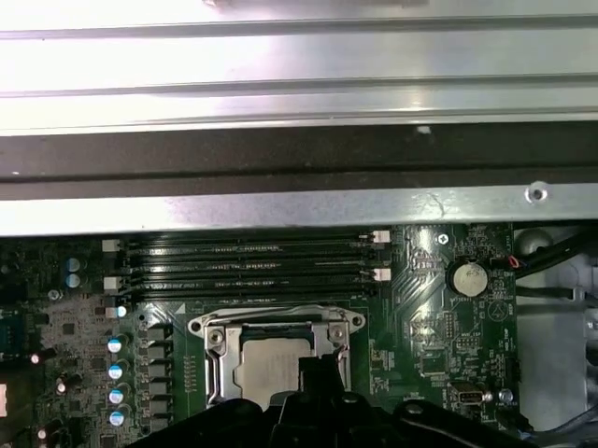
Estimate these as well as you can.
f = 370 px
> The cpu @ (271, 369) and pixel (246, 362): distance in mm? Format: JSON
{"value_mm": 15}
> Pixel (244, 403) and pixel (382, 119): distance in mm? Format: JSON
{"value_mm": 202}
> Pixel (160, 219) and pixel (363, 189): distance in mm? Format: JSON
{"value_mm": 38}
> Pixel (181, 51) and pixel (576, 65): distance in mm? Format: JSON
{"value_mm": 263}
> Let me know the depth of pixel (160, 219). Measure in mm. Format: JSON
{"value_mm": 68}
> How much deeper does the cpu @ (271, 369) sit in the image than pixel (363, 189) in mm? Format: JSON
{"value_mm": 140}
